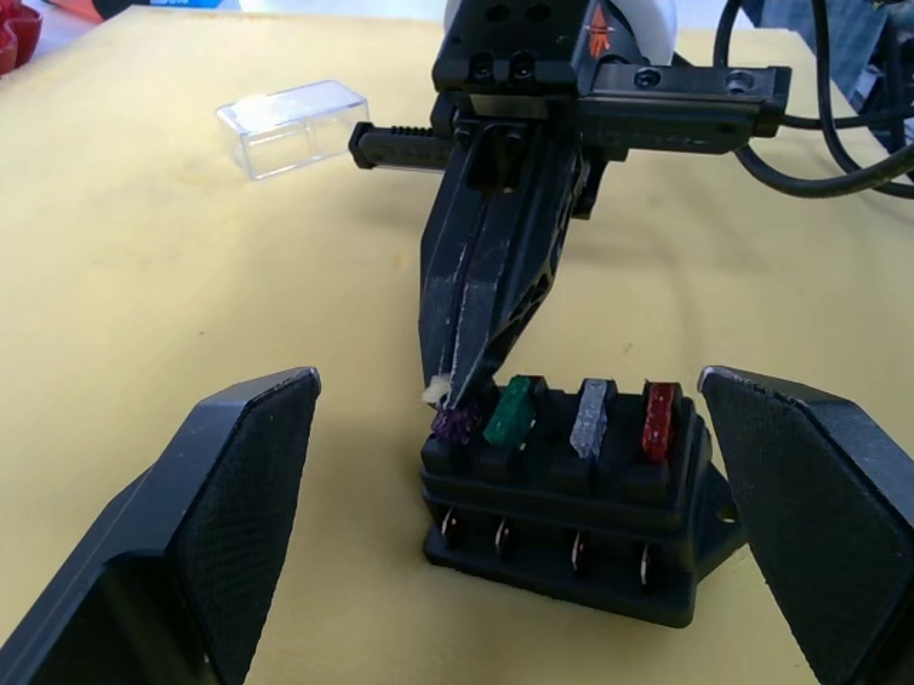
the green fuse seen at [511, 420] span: 0.017m.
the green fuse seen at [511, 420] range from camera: 0.126m.
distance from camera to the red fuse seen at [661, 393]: 0.122m.
